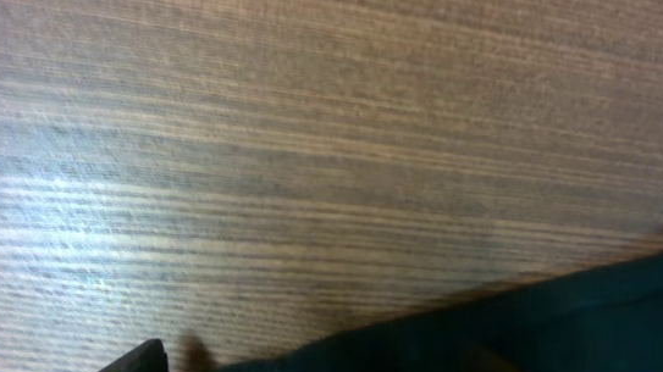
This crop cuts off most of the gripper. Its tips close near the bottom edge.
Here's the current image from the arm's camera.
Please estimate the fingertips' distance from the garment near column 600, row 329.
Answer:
10.0 centimeters in a straight line.
